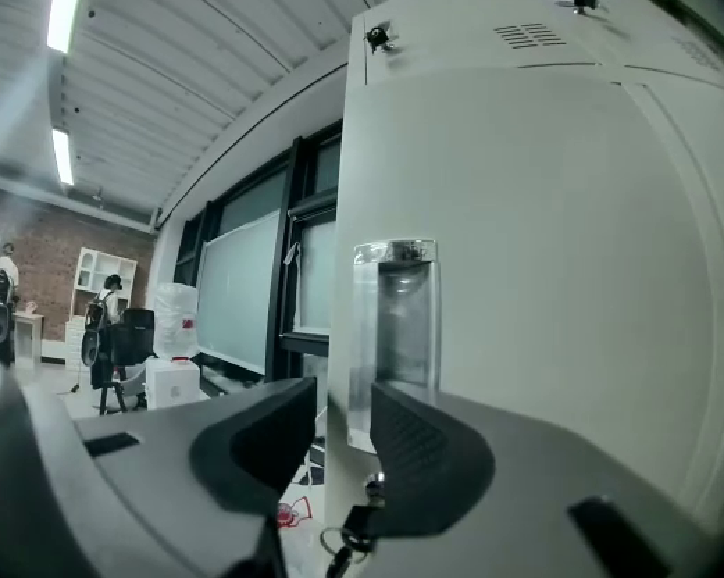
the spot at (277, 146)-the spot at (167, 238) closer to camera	The spot at (277, 146)
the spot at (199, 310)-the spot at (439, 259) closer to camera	The spot at (439, 259)
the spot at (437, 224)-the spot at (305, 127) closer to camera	The spot at (437, 224)
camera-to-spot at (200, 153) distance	1.75 metres
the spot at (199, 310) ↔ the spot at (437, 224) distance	2.75 metres
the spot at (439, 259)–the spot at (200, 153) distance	2.93 metres
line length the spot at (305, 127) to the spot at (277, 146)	0.35 metres
